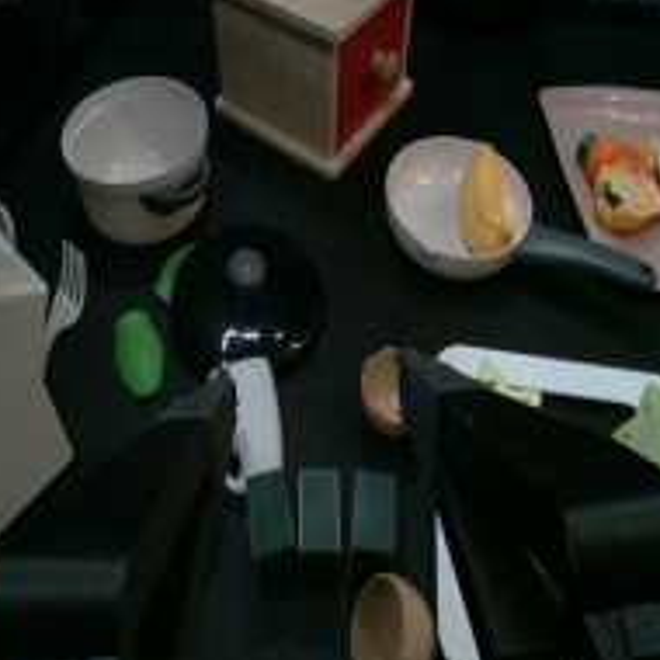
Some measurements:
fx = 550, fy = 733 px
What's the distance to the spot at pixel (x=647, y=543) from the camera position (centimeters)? About 7.4 cm.
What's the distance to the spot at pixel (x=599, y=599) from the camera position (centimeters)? About 7.4 cm.
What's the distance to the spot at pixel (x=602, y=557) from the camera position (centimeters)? About 7.4 cm.
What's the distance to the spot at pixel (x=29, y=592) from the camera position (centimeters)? About 6.9 cm.
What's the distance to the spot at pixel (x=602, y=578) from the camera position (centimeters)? About 7.3 cm.
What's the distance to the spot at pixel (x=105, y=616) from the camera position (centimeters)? About 6.9 cm.
